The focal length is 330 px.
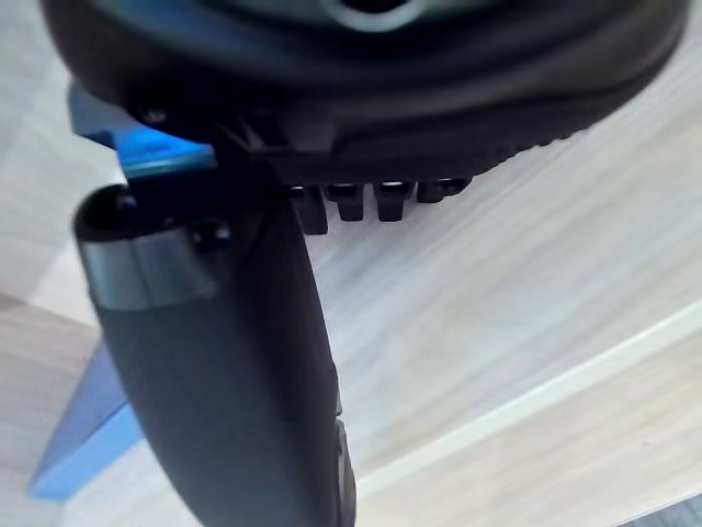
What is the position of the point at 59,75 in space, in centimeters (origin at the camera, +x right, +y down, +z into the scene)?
(-28.0, -18.3, 30.6)

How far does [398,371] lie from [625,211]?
11.2cm

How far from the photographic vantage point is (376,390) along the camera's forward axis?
16.0 centimetres

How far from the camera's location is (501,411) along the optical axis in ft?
0.392

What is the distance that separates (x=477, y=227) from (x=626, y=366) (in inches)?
3.24

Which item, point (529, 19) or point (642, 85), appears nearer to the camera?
point (529, 19)

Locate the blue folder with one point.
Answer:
(93, 417)

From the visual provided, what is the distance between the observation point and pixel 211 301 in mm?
52

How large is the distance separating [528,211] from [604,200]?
0.094ft

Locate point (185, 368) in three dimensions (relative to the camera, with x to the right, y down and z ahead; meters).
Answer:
(-0.028, 0.016, 0.054)

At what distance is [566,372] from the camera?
0.370 feet

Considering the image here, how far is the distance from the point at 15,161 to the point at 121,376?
45.8 cm

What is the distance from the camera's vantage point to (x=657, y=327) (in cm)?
10.2

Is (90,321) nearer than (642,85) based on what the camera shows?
No

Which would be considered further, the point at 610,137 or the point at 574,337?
the point at 610,137

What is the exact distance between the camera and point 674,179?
11.5cm

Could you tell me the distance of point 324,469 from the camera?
77 millimetres

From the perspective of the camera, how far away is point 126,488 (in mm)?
281
